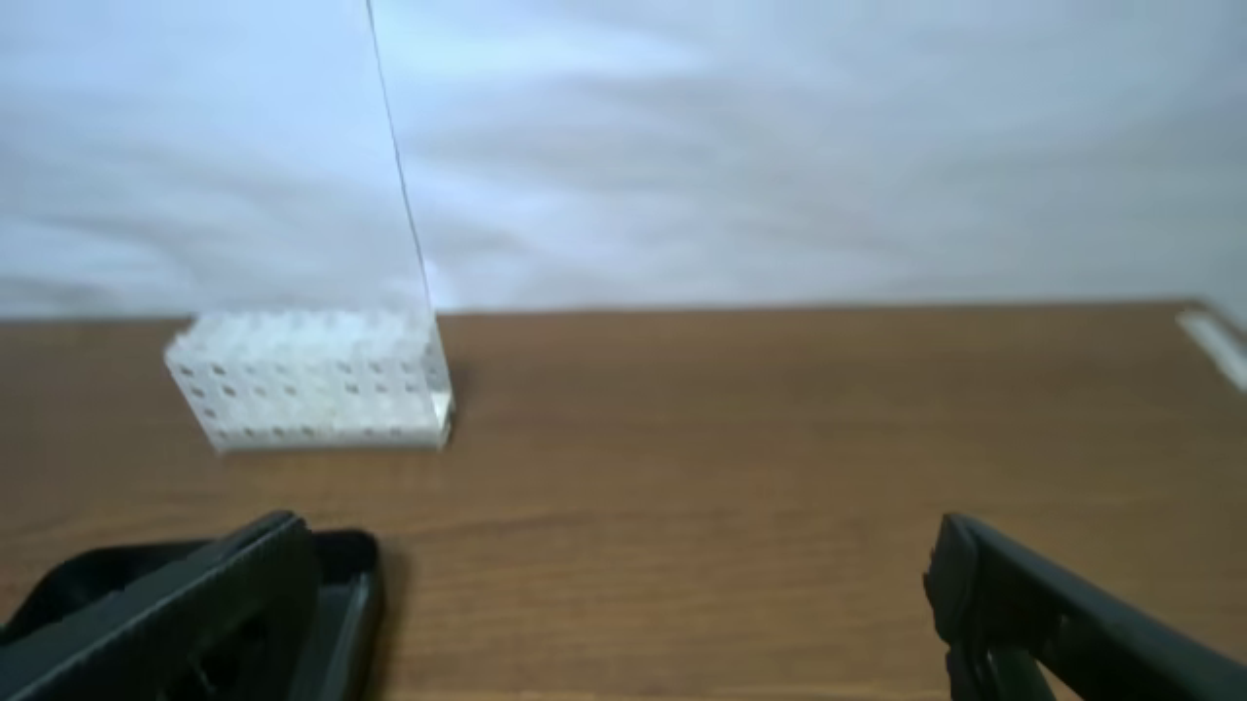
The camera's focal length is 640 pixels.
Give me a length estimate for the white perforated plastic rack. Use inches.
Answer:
7
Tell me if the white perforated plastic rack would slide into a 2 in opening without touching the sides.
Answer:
no
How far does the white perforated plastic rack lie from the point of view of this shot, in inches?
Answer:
18
